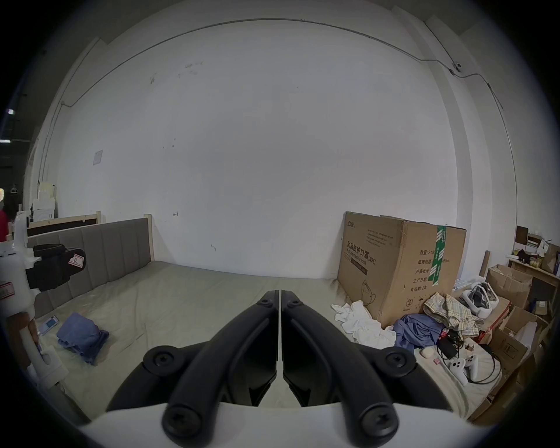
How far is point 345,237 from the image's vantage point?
1.087 meters

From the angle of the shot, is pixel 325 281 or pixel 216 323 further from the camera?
pixel 325 281

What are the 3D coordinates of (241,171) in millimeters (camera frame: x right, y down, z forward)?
(-261, -367, 1093)

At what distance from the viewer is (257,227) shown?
1136mm

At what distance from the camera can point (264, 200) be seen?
111.5 centimetres

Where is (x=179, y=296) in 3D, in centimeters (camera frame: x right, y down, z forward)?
(-52.9, 38.0, 72.2)

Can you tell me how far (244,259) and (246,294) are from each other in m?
0.338

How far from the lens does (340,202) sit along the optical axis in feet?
3.645

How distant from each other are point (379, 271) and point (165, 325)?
943mm

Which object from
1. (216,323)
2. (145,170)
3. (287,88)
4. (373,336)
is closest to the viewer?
(373,336)

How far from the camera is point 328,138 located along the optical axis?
3.466ft

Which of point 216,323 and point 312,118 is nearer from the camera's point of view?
point 216,323

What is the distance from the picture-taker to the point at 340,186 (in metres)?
1.097

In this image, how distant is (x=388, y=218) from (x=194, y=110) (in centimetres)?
152.6

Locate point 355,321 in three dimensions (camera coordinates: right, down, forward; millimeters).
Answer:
(332, 425, 598)

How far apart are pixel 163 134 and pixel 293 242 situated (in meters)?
1.409

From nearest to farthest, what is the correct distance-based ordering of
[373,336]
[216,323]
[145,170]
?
[373,336] → [216,323] → [145,170]

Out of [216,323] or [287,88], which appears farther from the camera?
[287,88]

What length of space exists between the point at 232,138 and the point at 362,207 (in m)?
1.071

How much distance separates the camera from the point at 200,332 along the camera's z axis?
0.510 metres

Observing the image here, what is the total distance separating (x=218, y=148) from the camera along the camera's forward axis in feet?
3.521

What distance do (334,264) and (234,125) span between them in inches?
49.59

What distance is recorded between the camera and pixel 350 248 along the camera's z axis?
994 millimetres
